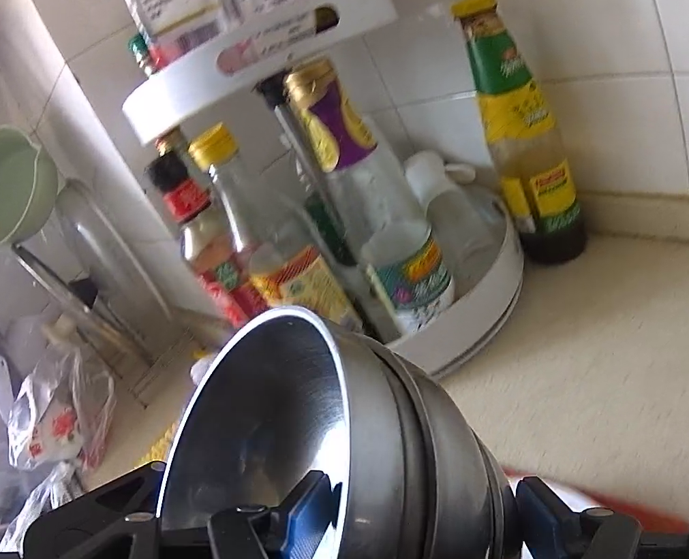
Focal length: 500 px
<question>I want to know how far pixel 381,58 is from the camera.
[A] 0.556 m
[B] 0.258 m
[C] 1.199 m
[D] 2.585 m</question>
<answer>[A]</answer>
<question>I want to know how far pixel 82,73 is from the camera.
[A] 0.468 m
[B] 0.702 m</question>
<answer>[A]</answer>
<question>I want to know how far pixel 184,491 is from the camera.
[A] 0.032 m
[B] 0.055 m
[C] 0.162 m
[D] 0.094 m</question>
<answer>[C]</answer>
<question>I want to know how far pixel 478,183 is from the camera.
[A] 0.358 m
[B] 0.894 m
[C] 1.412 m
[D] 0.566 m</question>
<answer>[D]</answer>
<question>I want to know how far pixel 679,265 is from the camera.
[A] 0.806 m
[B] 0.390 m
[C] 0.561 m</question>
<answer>[B]</answer>
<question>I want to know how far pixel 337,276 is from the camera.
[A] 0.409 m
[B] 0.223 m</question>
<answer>[A]</answer>
